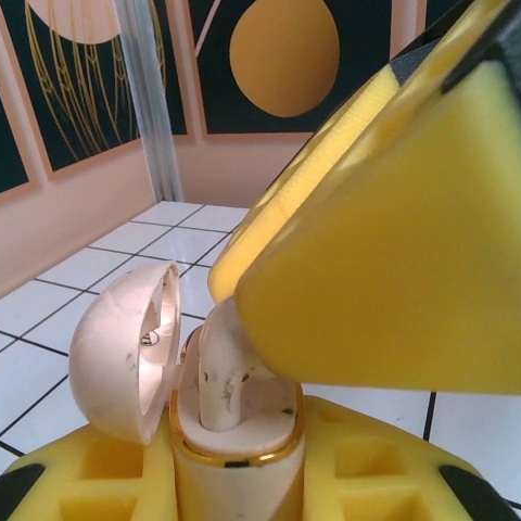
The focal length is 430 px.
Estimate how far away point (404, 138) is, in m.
0.042
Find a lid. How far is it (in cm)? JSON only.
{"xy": [125, 342], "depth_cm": 7.1}
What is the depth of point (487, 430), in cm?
29.4
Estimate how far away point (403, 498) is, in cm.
6.1
